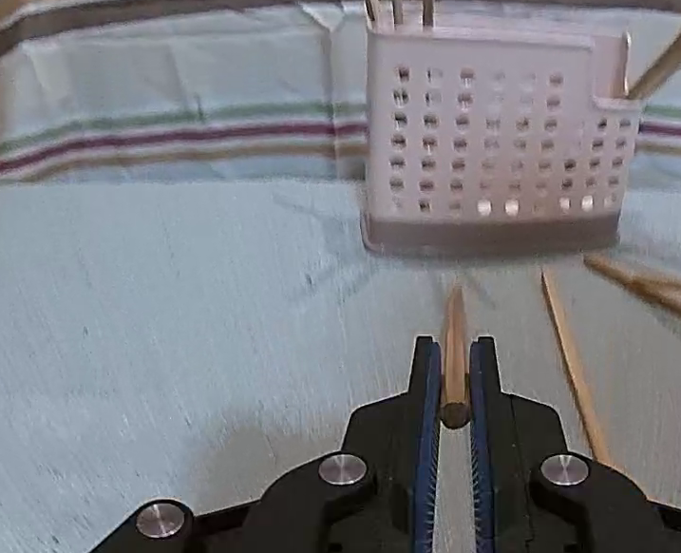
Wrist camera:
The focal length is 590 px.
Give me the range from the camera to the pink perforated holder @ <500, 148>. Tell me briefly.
345 mm, roughly.

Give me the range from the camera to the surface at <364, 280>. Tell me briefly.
353 mm, roughly.

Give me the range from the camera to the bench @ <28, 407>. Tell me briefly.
258 mm, roughly.

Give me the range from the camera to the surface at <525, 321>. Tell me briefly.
312 mm, roughly.

